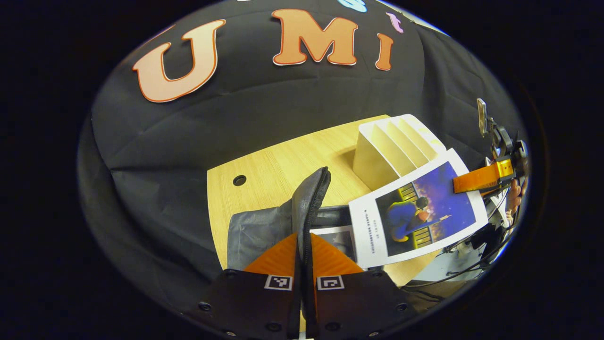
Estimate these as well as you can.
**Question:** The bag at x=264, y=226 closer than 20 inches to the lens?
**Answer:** Yes

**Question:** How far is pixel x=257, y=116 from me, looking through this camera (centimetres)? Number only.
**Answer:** 53.5

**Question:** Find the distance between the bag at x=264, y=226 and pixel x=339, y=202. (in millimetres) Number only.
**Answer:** 247

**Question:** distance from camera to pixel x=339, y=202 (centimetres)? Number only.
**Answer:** 46.8

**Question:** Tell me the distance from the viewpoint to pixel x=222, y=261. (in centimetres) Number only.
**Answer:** 32.9

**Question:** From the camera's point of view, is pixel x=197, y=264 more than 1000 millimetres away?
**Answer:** No

